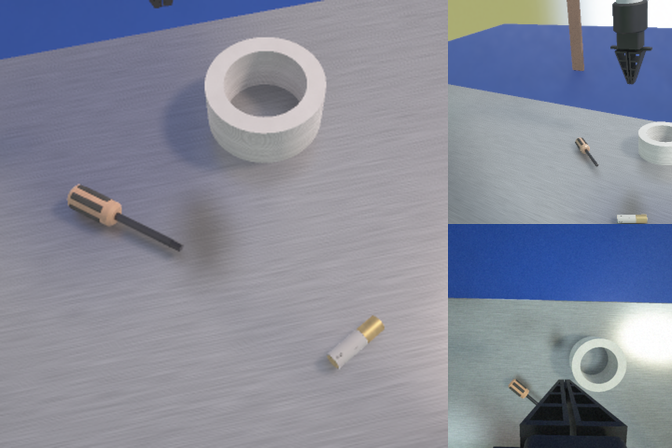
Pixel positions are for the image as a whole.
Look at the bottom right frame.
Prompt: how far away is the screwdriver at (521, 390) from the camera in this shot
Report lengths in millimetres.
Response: Approx. 287 mm

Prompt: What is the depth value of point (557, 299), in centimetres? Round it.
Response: Approx. 98 cm

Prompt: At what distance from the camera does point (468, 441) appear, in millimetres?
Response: Approx. 316 mm

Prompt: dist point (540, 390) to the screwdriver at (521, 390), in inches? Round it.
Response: Approx. 2 in

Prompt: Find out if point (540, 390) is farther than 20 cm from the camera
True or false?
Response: True

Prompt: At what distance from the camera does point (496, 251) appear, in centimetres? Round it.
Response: Approx. 93 cm

